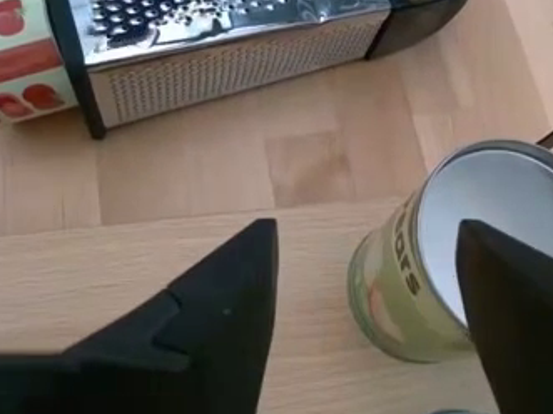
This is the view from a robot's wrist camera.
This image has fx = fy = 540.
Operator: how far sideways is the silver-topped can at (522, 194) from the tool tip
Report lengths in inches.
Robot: Right by 2.1 inches
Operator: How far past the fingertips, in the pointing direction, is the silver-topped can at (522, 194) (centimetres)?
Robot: Roughly 6.3 centimetres
